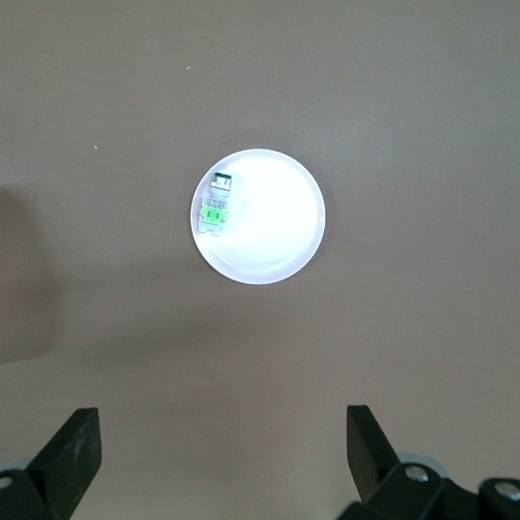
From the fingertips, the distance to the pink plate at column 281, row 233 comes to 44 cm.
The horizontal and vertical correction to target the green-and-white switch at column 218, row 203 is 3 cm left and 9 cm up.
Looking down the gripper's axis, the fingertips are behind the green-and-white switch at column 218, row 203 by 41 cm.
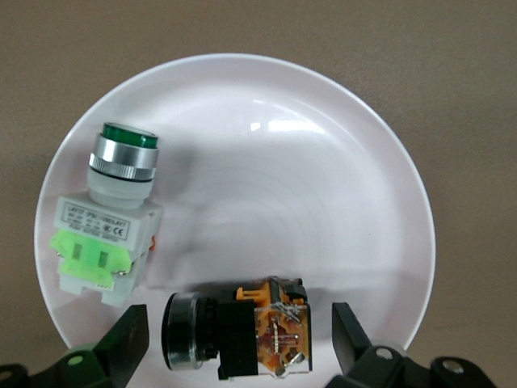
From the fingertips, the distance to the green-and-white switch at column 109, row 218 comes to 8 cm.
